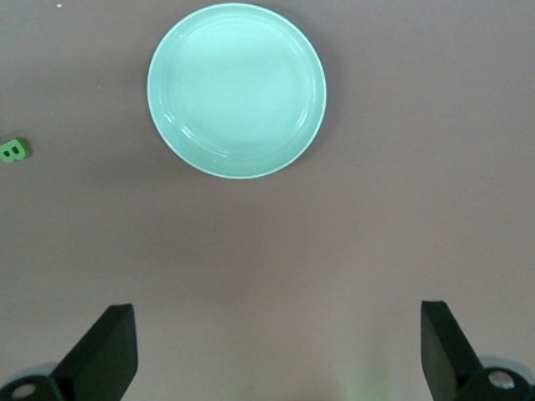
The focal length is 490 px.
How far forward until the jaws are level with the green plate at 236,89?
15.9 in ahead.
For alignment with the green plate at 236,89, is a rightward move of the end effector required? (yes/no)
No
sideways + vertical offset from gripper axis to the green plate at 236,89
Shift 2.7 in left and 2.6 in up.
